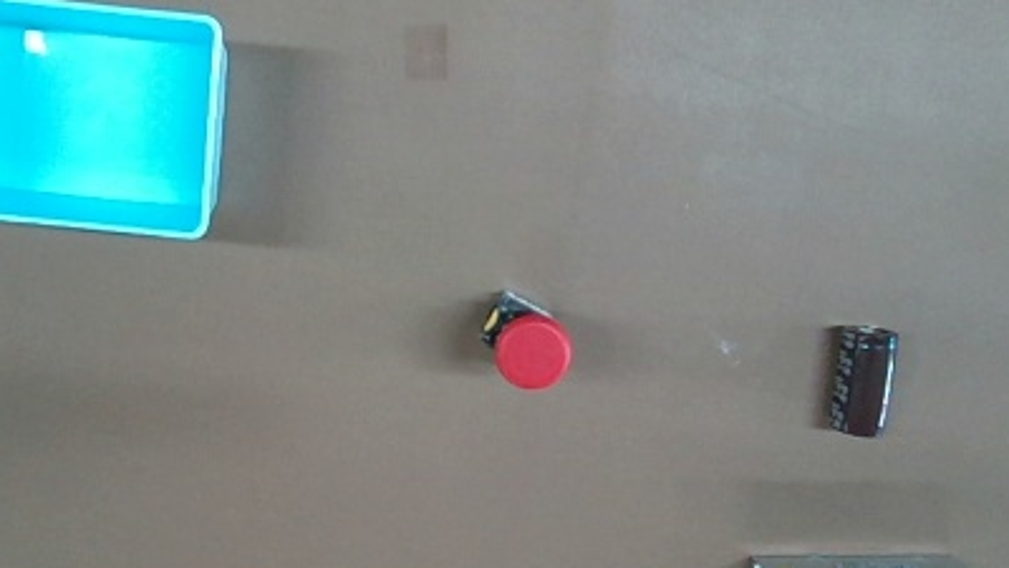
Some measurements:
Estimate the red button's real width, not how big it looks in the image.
38 mm

